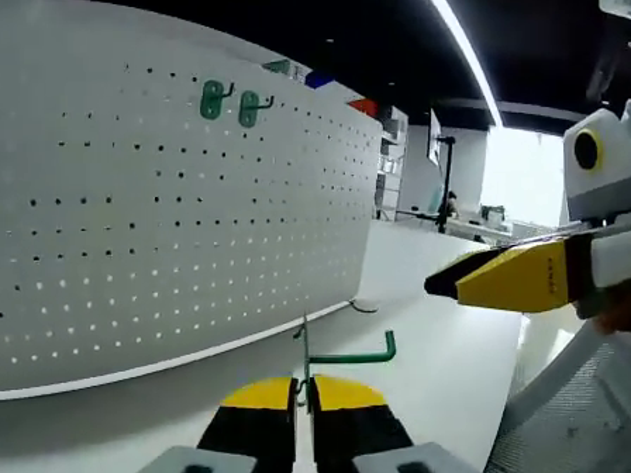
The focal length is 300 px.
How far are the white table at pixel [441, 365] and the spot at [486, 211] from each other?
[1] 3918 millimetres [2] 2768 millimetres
1
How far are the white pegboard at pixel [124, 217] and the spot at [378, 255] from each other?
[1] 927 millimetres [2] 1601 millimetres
1
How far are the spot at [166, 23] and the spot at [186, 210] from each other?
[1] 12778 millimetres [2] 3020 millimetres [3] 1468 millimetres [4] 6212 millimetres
2
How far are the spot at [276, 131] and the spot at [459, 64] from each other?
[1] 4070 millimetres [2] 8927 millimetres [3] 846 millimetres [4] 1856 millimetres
1
